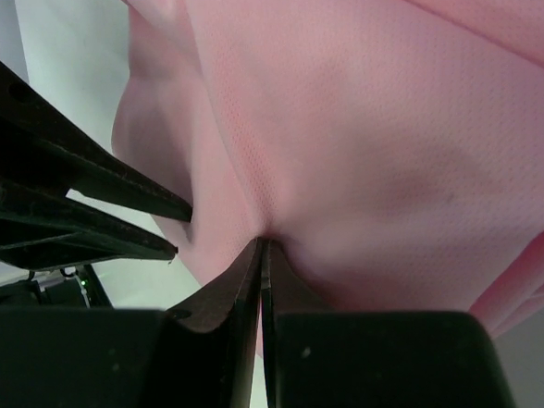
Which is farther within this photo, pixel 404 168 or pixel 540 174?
pixel 404 168

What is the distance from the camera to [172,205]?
0.540ft

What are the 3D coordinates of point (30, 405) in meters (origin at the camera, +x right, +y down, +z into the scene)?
(-0.020, 0.016, 0.029)

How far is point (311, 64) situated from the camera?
110 mm

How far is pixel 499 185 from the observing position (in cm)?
8.3

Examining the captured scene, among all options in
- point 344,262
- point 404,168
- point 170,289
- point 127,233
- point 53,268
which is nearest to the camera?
point 404,168

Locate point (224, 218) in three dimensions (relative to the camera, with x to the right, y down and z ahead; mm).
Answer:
(-21, 7, 164)

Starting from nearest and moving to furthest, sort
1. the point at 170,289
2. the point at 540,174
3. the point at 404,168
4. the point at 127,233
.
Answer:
1. the point at 540,174
2. the point at 404,168
3. the point at 127,233
4. the point at 170,289

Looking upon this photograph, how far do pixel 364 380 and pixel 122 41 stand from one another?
284 millimetres

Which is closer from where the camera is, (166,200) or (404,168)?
(404,168)

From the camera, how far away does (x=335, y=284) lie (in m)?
0.128

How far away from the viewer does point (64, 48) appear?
38.3cm

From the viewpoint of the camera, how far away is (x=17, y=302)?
50.0 centimetres

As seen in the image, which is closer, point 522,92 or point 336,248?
point 522,92

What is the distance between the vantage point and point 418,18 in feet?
0.283

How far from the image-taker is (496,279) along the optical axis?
9.2 cm

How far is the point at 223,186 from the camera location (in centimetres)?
16.0

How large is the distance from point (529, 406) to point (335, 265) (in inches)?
2.61

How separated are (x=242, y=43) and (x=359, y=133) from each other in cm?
5.5

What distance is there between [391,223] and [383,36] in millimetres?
51

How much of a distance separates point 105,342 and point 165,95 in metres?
0.170

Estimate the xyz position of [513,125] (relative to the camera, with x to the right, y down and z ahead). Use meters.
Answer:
(0.054, -0.018, 0.079)
